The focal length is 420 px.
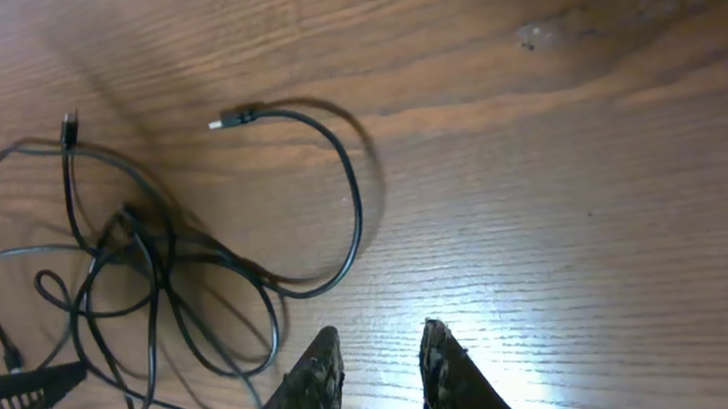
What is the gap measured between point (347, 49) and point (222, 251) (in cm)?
17.0

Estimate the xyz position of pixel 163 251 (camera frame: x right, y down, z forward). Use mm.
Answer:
(-160, 38, 336)

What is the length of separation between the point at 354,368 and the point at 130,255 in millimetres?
212

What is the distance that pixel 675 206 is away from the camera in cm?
20.3

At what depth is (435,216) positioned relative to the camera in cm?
25.0

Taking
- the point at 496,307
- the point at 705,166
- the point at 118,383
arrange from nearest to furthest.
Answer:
the point at 705,166, the point at 496,307, the point at 118,383

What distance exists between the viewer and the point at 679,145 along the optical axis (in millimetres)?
200

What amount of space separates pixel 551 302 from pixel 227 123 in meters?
0.238

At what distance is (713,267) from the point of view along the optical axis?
200 millimetres

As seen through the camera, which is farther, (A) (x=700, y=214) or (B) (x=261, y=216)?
(B) (x=261, y=216)

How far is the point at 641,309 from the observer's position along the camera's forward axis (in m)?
0.213

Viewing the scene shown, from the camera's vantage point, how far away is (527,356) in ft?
0.778

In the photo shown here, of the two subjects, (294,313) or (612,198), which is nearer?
(612,198)

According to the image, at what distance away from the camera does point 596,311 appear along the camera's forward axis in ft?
0.726

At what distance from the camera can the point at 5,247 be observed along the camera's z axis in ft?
1.371

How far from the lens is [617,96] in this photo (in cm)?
20.8

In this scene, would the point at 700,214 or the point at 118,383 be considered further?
the point at 118,383

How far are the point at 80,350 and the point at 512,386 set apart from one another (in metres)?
0.381

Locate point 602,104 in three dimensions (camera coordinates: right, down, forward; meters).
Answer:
(0.121, -0.051, 0.211)

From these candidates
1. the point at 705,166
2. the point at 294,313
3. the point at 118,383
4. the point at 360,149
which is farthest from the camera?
the point at 118,383

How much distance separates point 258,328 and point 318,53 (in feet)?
0.645

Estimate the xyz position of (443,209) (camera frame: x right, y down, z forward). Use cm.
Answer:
(4.7, 0.3, 24.7)

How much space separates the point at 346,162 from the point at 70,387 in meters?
0.256
